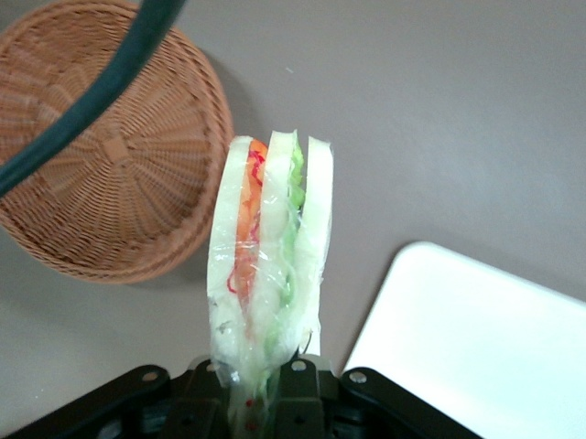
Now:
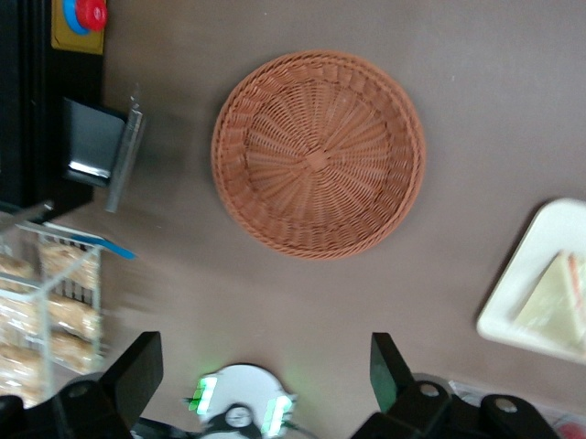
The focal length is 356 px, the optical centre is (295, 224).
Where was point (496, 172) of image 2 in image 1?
[344, 198]
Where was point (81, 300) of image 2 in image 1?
out of view
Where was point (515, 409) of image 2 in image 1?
on the gripper
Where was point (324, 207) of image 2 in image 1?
[124, 215]
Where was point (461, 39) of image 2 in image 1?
[298, 26]
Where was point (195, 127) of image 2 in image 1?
out of view
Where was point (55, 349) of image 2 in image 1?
out of view
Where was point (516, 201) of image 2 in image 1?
[371, 241]
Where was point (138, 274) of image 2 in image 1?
out of view
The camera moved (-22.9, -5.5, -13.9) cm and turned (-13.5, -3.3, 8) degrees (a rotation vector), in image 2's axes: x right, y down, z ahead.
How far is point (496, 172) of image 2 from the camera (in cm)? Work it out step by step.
Match in image 1: (344, 198)
Lens distortion: small
Corrected for the turn = (344, 198) rotated by (13.5, 3.3, -8) degrees = (358, 101)
Disparity in x = 358 - 496 = -138 px
Pixels from centre = 358 - 295 = 63 px
Depth = (focal length · move right - pixels from centre · move ahead) / disparity = (356 · (-22.9) - 63 · (-13.9)) / (-138) = (-8152.4 - (-875.7)) / (-138) = -7276.7 / (-138) = 52.7 cm
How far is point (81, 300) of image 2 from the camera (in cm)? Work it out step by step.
Match in image 1: out of view, so can't triangulate
Depth ≈ 69.1 cm
